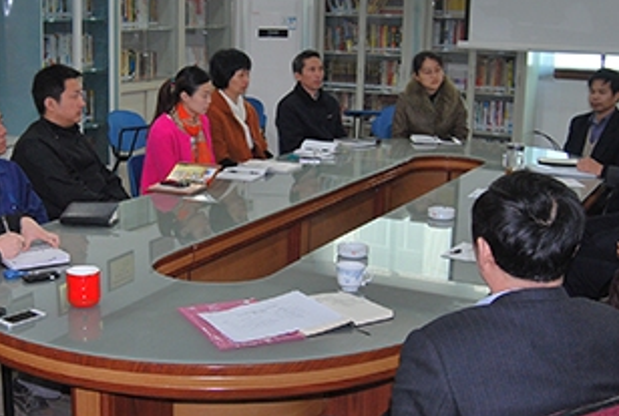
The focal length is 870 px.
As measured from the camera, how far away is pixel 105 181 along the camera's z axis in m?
4.21

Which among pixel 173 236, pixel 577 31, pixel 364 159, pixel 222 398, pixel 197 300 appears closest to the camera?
pixel 222 398

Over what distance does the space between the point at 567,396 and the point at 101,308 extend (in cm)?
126

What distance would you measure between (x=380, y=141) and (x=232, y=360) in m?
3.92

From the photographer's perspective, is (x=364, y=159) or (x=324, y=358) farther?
(x=364, y=159)

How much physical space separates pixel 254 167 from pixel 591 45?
13.9ft

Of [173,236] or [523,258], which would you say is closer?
[523,258]

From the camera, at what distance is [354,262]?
2.63 metres

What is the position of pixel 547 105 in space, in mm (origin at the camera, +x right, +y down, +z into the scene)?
(2118, -921, 8101)

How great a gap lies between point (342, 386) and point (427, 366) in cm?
62

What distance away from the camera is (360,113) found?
7664 millimetres

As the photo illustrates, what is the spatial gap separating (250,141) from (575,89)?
3.85 meters

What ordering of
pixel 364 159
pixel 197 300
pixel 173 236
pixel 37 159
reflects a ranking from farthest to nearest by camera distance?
pixel 364 159 > pixel 37 159 > pixel 173 236 > pixel 197 300

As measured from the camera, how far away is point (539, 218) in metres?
1.74

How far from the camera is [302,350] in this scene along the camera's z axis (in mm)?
2150

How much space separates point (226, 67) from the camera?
5.15 metres

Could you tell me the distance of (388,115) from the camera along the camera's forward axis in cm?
685

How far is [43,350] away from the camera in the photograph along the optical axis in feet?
6.85

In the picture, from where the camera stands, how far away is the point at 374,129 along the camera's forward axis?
6836mm

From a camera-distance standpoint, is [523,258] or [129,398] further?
[129,398]

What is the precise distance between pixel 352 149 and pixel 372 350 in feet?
10.9

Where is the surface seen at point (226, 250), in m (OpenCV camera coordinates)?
(-0.31, 0.16, 3.23)

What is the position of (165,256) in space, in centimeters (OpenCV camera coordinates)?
(-47, 16, 285)
